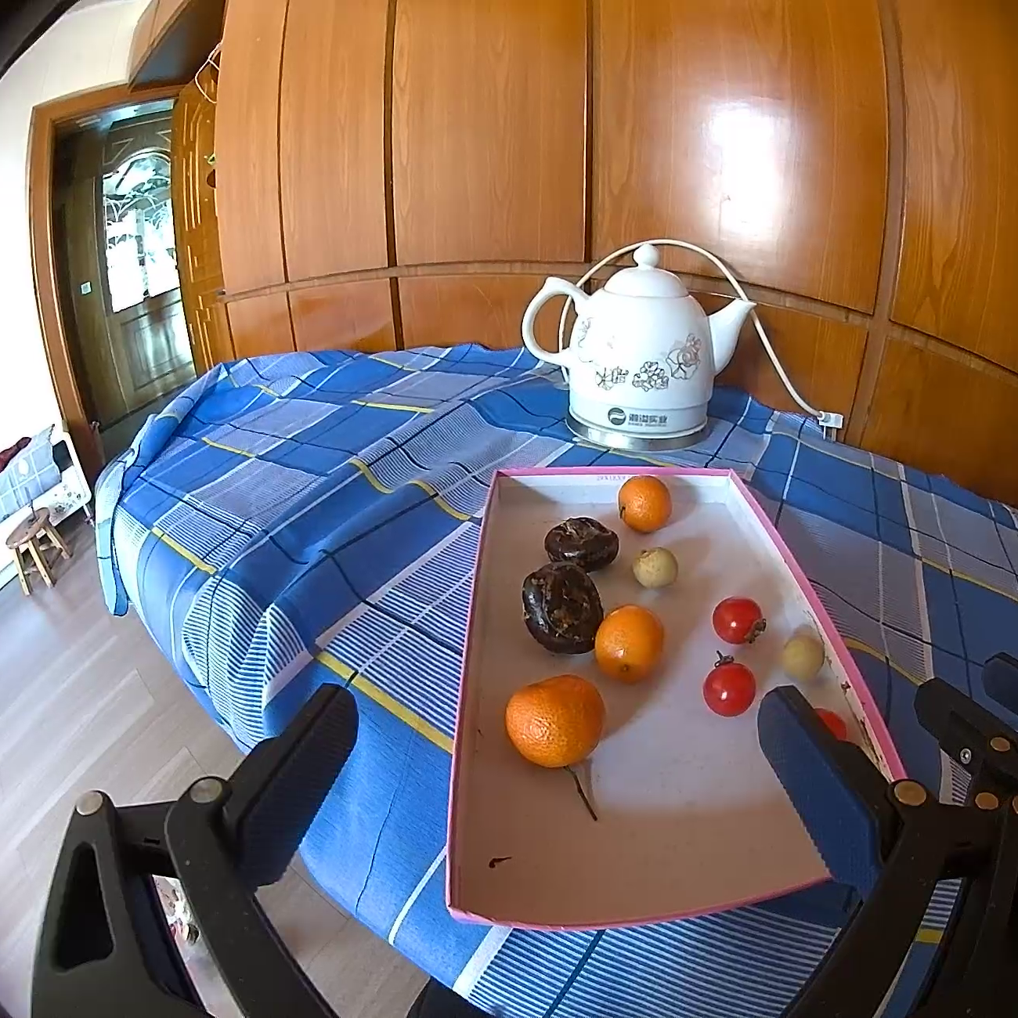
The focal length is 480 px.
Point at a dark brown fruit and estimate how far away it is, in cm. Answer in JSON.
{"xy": [562, 609], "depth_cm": 23.6}
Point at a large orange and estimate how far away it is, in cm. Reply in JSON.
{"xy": [554, 719], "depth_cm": 17.7}
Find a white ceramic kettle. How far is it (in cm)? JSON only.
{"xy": [645, 351], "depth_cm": 40.2}
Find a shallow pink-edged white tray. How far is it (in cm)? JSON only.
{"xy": [698, 828], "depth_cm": 16.9}
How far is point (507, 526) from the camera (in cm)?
34.0
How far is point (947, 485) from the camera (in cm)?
43.2
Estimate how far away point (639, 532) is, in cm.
33.8
